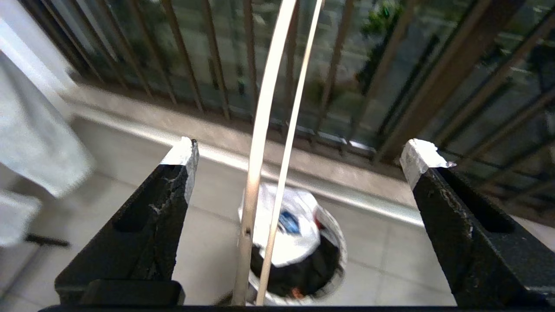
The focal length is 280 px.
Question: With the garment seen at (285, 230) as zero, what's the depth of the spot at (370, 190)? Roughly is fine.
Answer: 26 cm

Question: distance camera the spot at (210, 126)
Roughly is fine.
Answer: 122 cm

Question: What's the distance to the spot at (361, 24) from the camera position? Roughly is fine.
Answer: 65 cm

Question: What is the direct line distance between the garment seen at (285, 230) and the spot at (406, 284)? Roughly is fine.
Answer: 72 cm

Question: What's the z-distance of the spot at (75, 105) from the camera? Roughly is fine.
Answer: 137 cm

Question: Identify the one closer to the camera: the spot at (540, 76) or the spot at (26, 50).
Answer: The spot at (540, 76)

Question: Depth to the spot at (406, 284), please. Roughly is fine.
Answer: 121 cm

